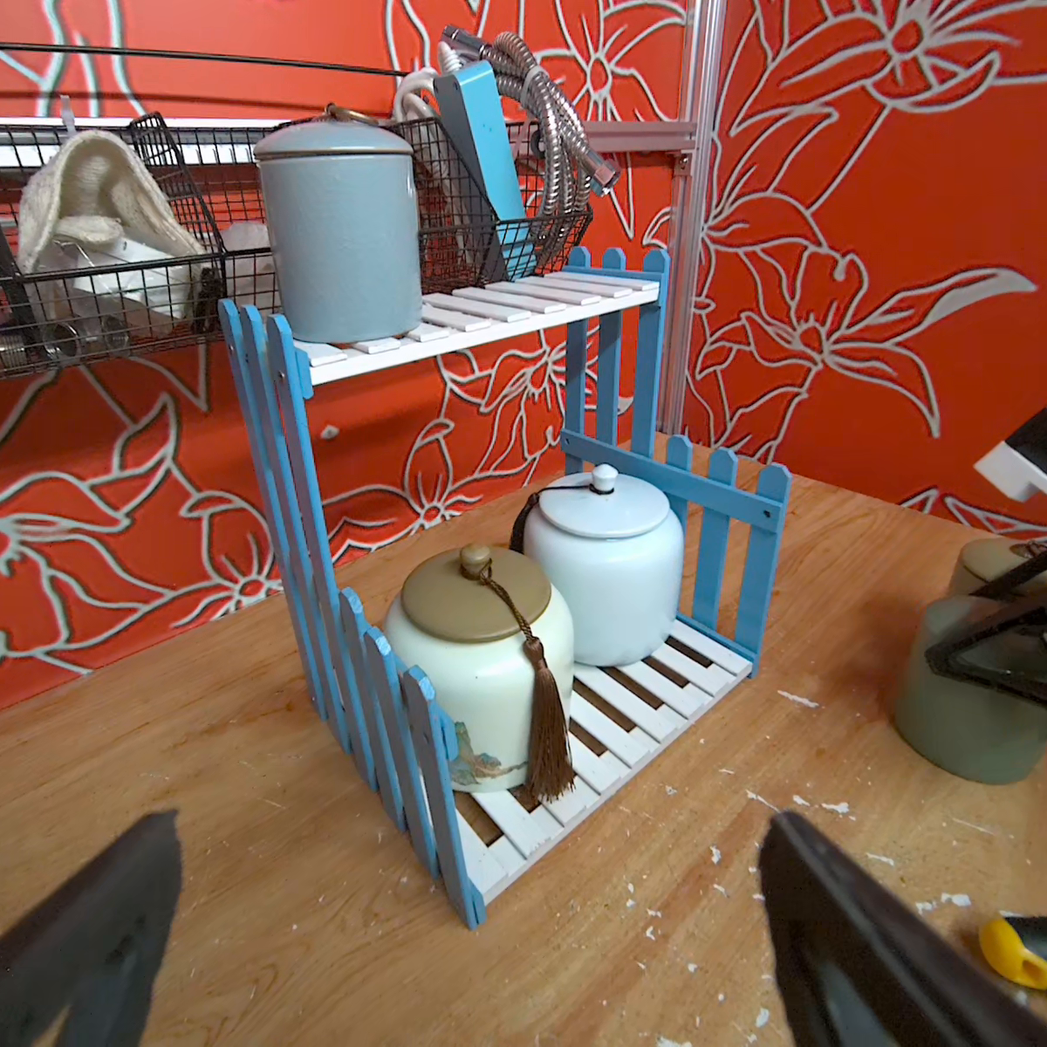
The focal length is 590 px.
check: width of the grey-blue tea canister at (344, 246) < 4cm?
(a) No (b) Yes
a
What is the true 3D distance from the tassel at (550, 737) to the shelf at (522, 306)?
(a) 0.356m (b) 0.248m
b
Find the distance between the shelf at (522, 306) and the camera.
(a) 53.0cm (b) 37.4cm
b
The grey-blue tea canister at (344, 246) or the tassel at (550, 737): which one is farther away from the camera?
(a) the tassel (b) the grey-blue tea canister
a
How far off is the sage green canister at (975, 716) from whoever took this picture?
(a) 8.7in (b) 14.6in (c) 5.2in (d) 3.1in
b
